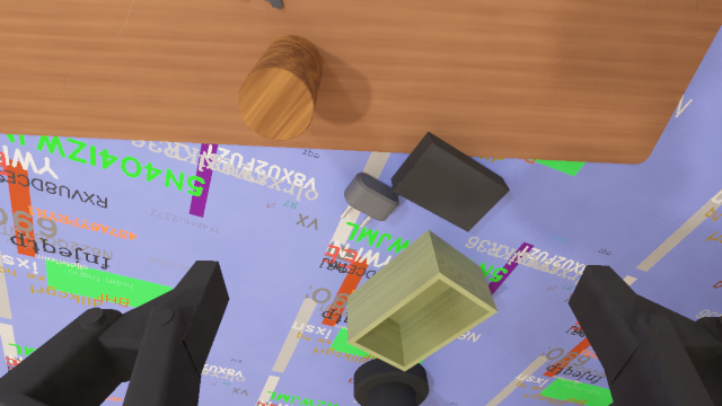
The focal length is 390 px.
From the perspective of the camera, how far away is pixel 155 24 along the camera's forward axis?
0.242m

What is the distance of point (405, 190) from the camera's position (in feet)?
0.958

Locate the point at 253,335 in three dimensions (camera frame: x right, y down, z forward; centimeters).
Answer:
(-11.8, 14.5, 42.4)

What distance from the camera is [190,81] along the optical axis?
263 mm

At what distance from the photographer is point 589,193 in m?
0.325

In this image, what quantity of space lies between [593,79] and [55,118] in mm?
380

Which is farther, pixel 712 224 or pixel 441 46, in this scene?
pixel 712 224

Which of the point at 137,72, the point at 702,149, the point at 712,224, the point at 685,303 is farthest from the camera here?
the point at 685,303

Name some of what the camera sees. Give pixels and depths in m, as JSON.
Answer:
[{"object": "box", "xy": [448, 183], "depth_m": 0.289}, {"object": "cylinder", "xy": [282, 89], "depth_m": 0.192}, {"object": "bin", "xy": [423, 312], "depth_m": 0.392}, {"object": "plug", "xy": [370, 199], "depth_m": 0.294}]

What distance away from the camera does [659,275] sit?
383mm

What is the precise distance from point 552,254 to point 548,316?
0.092 metres

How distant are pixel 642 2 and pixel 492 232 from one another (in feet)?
0.635

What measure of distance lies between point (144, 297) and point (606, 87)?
44.0 centimetres

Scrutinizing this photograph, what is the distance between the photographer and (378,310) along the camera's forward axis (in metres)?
0.336

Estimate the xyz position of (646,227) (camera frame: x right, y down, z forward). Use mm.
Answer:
(257, 22, 347)

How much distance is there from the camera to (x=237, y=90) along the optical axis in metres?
0.267

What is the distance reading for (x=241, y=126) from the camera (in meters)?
0.282

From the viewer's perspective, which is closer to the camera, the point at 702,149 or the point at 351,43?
the point at 351,43
